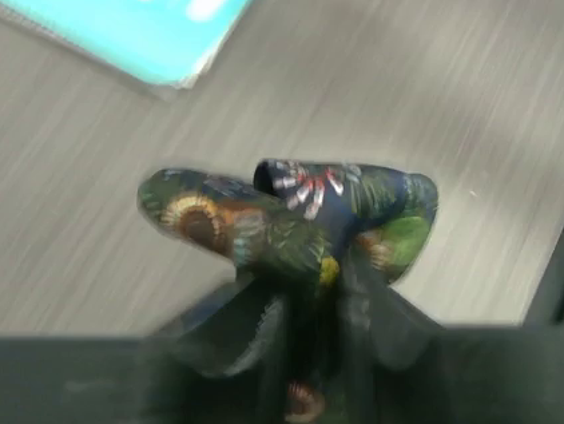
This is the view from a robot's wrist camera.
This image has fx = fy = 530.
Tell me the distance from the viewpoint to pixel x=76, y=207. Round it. 51 cm.
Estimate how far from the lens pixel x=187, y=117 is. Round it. 53 cm.
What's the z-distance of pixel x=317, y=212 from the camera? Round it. 13 cm.
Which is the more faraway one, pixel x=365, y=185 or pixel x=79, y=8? Pixel x=79, y=8.
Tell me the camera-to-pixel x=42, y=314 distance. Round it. 49 cm.
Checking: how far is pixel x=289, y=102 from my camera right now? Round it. 54 cm.
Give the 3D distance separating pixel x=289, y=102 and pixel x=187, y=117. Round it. 10 cm.
